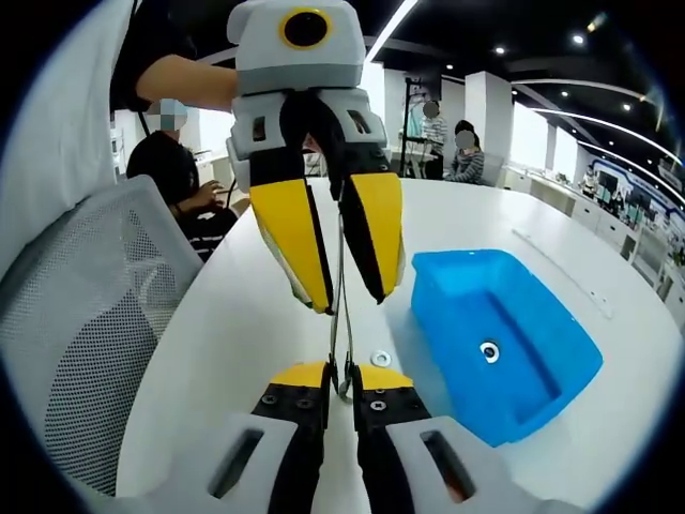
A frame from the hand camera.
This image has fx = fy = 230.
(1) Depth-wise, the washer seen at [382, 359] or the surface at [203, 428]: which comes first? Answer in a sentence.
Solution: Of the washer seen at [382, 359] and the surface at [203, 428], the lower depth value goes to the surface at [203, 428].
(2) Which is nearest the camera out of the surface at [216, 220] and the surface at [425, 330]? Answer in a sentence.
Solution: Of the surface at [425, 330] and the surface at [216, 220], the one nearer the lens is the surface at [425, 330].
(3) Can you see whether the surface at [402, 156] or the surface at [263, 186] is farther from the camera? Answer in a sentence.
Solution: Of the pair the surface at [402, 156] and the surface at [263, 186], the one farther out is the surface at [402, 156].
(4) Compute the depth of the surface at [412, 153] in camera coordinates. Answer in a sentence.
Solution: The range from the camera to the surface at [412, 153] is 197.4 centimetres.
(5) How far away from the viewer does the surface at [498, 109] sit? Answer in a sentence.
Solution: The camera sees the surface at [498, 109] at a depth of 269.7 centimetres.
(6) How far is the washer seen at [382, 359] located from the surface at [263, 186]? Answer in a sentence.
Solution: Measured in 3D, the distance from the washer seen at [382, 359] to the surface at [263, 186] is 14.6 centimetres.
